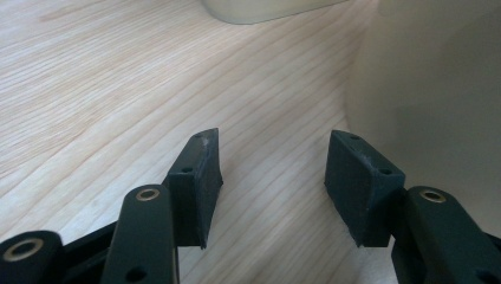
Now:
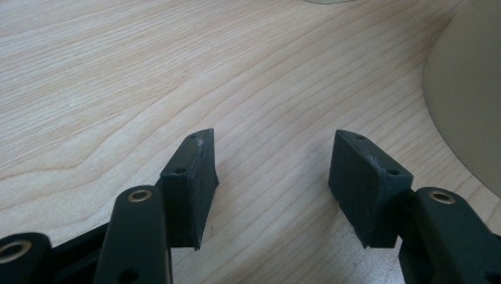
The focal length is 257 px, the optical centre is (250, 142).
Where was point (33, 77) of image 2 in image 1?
out of view
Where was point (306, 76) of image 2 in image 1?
[224, 106]
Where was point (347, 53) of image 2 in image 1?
[269, 77]
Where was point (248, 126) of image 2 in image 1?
[160, 170]
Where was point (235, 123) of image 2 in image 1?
[145, 168]
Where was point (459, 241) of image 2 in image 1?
on the gripper
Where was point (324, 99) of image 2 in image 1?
[242, 131]
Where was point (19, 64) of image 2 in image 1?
out of view
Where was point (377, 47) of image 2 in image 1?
[300, 68]
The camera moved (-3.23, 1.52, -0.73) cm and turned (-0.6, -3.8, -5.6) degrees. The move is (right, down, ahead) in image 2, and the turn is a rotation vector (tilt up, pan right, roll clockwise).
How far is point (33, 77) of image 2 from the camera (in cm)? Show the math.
In image 1: out of view, so can't triangulate
Depth by eye ≈ 13.6 cm
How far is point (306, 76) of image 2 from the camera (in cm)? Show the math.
In image 1: (224, 106)
Lens distortion: small
With the camera's turn undone = (224, 106) rotated by (0.6, 3.8, 5.6) degrees = (245, 102)
Parallax in x = 245 − 306 = -61 px
Pixels from centre = 245 − 250 = -5 px
Depth = (focal length × move right − pixels from centre × move ahead) ÷ parallax = (257 × (-3.23) − (-5) × (-0.73)) ÷ (-61) = (-830.11 − 3.65) ÷ (-61) = -833.76 ÷ (-61) = 13.7 cm
